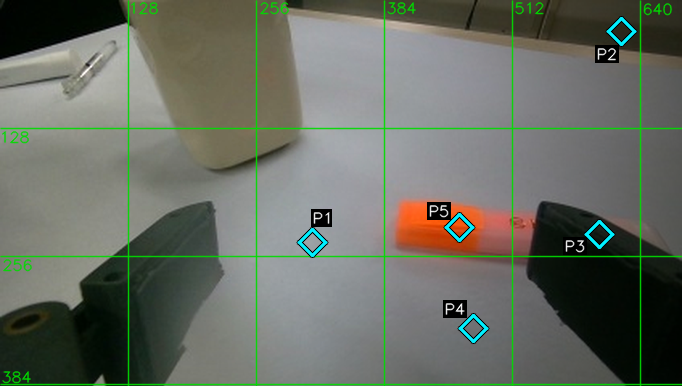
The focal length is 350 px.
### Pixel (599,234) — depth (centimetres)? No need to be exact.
7

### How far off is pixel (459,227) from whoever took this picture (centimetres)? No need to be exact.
17

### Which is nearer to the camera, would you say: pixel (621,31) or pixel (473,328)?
pixel (473,328)

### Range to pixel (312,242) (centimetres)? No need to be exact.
18

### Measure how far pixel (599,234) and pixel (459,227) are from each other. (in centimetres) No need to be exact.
9

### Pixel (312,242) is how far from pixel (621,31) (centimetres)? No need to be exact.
150

